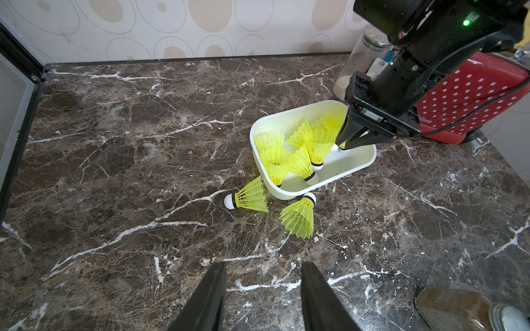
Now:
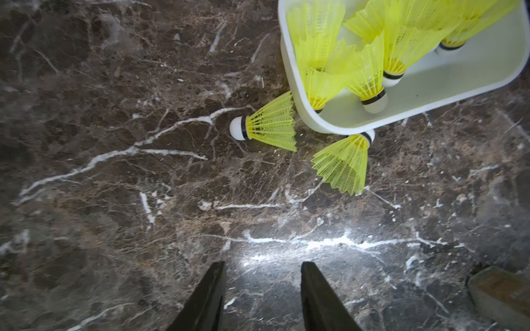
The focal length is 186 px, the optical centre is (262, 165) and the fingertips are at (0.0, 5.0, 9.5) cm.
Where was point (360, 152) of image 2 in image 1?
[308, 208]
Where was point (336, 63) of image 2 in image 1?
[284, 160]
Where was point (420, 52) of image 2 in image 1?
[325, 152]
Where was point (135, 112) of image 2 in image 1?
[158, 198]
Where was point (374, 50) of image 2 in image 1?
[301, 152]
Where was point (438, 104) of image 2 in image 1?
[344, 174]
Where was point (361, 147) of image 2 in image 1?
[308, 205]
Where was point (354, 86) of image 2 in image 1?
[296, 170]
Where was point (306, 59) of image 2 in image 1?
[267, 159]
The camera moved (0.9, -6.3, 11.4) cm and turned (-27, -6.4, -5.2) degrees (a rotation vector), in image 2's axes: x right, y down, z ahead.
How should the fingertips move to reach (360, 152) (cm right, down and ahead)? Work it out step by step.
Match in image 1: (308, 208)
Lens distortion: small
Corrected for the turn = (308, 208) rotated by (27, 6.4, 5.2) degrees = (331, 124)
Shift in x = 331 − 360 = -29 px
Pixels from centre = 331 − 262 = 69 px
Depth = (focal length × move right − pixels from centre × move ahead) ÷ shift = (186 × 0.9 − 69 × 11.4) ÷ (-29) = (167.4 − 786.6) ÷ (-29) = -619.2 ÷ (-29) = 21.4 cm
Right of the camera = (x − centre x) × depth ÷ focal length = (360 − 262) × 21.4 ÷ 186 = 11.3 cm
Down from the camera = (y − centre y) × depth ÷ focal length = (152 − 165) × 21.4 ÷ 186 = -1.5 cm
From the fingertips = (right, down, depth) − fingertips = (11.3, -1.5, 21.4) − (0.0, 5.0, 9.5) = (11.3, -6.5, 11.9) cm
Is that point where the fingertips would close? no
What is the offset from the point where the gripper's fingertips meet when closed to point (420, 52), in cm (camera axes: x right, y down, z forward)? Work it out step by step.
Match in image 1: (325, 152)
Lens distortion: small
Corrected for the turn = (325, 152) rotated by (27, 6.4, 5.2) degrees = (368, 59)
Shift in x = 368 − 420 = -52 px
Pixels from centre = 368 − 262 = 106 px
Depth = (focal length × move right − pixels from centre × move ahead) ÷ shift = (186 × 0.9 − 106 × 11.4) ÷ (-52) = (167.4 − 1208.4) ÷ (-52) = -1041 ÷ (-52) = 20.0 cm
Right of the camera ≈ 17.1 cm
Down from the camera ≈ -11.4 cm
From the fingertips = (right, down, depth) − fingertips = (17.1, -11.4, 20.0) − (0.0, 5.0, 9.5) = (17.1, -16.4, 10.5) cm
Is that point where the fingertips would close? no
